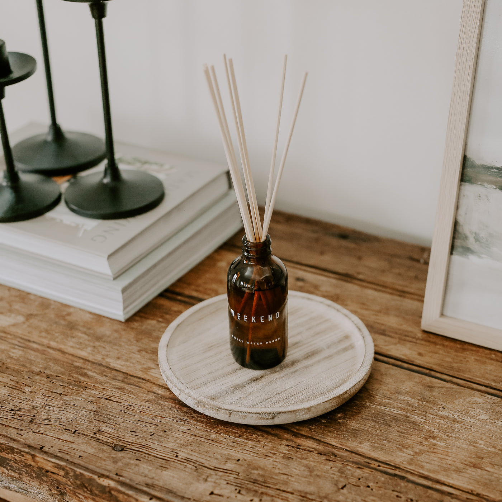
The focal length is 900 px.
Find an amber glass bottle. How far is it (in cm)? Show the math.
Pixel: (258, 307)
Edge pixels: (256, 243), (259, 368)
Size in the image = sqrt((259 - 256)^2 + (368 - 243)^2) = 125 px
True size ≈ 10.7 cm
Depth = focal length * true size / size in the image = 900 * 10.7 / 125 = 77.0 cm
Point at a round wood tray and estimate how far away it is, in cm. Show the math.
Pixel: (277, 387)
Edge pixels: (160, 368), (372, 359)
Size in the image = sqrt((372 - 160)^2 + (368 - 359)^2) = 212 px
True size ≈ 18.7 cm
Depth = focal length * true size / size in the image = 900 * 18.7 / 212 = 79.4 cm
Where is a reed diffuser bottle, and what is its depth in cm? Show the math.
Pixel: (256, 255)
Edge pixels: (224, 54), (264, 368)
Size in the image = sqrt((264 - 224)^2 + (368 - 54)^2) = 317 px
True size ≈ 26.9 cm
Depth = focal length * true size / size in the image = 900 * 26.9 / 317 = 76.4 cm
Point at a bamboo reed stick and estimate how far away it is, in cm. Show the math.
Pixel: (243, 149)
Edge pixels: (225, 56), (258, 241)
Size in the image = sqrt((258 - 225)^2 + (241 - 56)^2) = 188 px
True size ≈ 15.1 cm
Depth = focal length * true size / size in the image = 900 * 15.1 / 188 = 72.3 cm
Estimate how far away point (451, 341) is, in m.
0.841
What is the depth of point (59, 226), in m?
0.902
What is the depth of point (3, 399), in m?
0.776
